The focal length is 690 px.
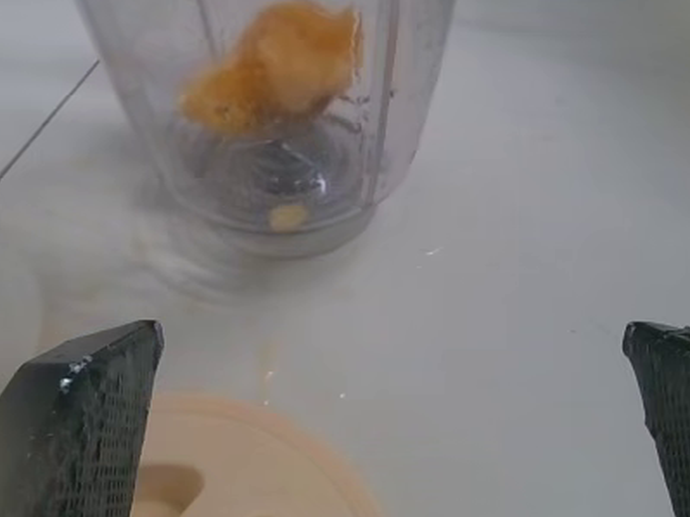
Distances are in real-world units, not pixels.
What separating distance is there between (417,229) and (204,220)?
0.275 feet

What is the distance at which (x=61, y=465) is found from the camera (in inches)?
2.46

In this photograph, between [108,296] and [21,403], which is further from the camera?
[108,296]

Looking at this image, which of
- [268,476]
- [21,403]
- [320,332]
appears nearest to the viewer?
[21,403]

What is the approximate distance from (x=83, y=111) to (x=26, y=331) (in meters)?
0.133

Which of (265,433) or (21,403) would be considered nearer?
(21,403)

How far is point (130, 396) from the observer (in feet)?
0.278

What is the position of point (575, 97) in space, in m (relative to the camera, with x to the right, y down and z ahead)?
(0.105, -0.074, 0.316)

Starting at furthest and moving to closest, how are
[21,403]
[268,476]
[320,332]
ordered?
[320,332] → [268,476] → [21,403]

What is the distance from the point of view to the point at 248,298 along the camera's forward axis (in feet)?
0.803

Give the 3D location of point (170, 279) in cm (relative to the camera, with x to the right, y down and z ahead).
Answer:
(-6.5, 0.8, 25.0)

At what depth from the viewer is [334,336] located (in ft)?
0.766

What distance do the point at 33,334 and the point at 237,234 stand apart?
0.256 feet

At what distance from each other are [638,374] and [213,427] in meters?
0.126

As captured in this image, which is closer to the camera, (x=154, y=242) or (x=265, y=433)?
(x=265, y=433)

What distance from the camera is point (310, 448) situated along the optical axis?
19.3 cm

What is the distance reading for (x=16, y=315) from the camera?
0.708 ft

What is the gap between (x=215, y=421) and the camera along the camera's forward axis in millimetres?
192

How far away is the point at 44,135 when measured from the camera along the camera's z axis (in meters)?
0.303

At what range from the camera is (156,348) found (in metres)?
0.098

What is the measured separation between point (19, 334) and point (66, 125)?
127 mm

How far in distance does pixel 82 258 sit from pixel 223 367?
78 millimetres

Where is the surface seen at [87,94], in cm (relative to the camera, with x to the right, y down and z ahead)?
(-12.3, -7.8, 32.3)
